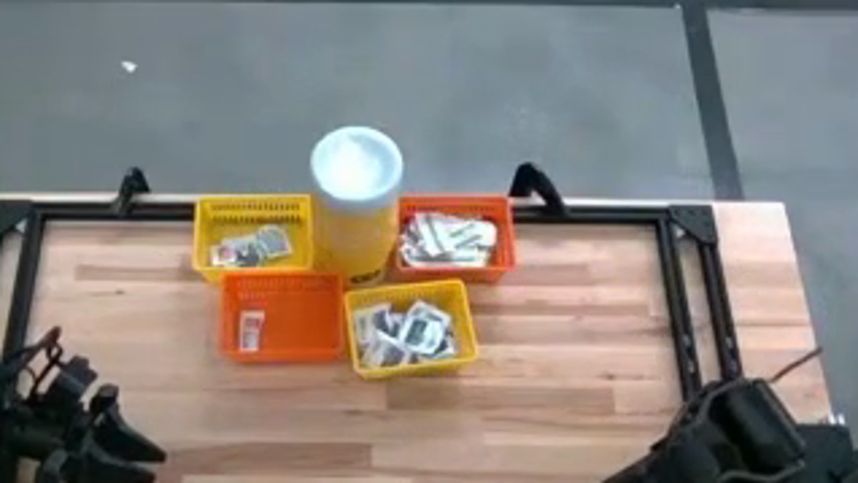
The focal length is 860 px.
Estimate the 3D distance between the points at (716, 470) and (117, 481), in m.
0.540
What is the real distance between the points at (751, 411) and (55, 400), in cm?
61.5
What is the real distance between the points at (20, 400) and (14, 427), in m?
0.030
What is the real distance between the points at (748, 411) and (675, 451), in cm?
8.2
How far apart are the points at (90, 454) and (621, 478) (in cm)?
48.2
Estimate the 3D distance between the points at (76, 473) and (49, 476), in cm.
4.3
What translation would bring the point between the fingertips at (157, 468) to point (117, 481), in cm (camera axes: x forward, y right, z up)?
-2.8, -3.4, -0.9
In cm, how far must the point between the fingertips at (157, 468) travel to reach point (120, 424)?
6.3
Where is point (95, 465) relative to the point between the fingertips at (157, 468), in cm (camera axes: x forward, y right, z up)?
-3.4, -5.4, 0.7
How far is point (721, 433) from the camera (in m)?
0.697
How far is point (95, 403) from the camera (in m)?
0.915
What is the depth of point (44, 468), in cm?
77.7
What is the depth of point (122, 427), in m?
0.894
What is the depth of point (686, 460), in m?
0.641
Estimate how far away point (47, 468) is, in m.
0.778
